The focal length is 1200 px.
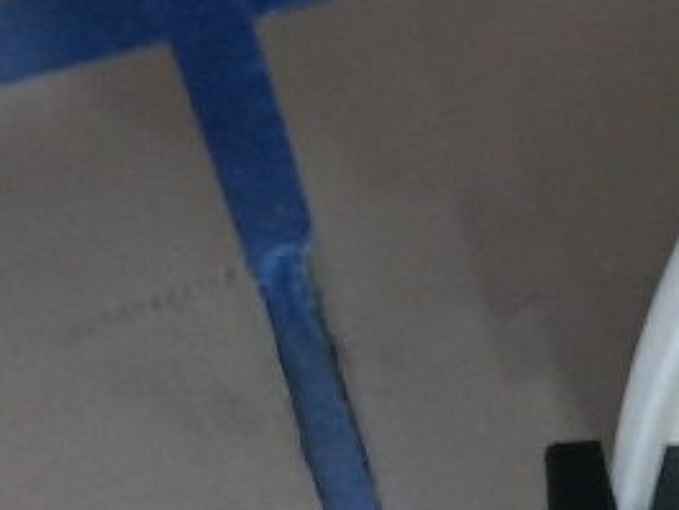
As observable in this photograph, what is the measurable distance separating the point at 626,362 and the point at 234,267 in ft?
0.210

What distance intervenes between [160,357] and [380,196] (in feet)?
0.124

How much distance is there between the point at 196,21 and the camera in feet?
0.490

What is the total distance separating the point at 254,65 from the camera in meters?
0.153

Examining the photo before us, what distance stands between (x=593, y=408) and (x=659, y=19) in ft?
0.212

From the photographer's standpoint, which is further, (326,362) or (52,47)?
(326,362)

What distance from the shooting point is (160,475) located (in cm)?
18.1

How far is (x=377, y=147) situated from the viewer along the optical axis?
161mm

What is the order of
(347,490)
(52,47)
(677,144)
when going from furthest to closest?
(347,490), (677,144), (52,47)

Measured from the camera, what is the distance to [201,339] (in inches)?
6.74

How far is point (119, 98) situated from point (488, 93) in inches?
1.85

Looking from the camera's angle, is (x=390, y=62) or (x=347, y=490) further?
(x=347, y=490)

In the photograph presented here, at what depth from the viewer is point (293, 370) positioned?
0.176 m

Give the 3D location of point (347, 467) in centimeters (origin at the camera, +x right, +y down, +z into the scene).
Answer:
(0.1, 3.3, 18.6)

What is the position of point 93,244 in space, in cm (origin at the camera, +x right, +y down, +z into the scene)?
(-3.1, -0.1, 16.2)

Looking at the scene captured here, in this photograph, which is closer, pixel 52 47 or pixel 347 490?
pixel 52 47

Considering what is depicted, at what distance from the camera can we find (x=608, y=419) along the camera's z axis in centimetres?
19.1

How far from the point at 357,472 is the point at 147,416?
0.033 m

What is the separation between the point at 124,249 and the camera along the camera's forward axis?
0.163 metres

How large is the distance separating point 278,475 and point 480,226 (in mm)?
49

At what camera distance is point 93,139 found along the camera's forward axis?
0.508 feet

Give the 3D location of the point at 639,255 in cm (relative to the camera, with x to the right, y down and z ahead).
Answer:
(4.5, 0.0, 17.7)

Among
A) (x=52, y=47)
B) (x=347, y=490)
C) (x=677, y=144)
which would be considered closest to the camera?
(x=52, y=47)
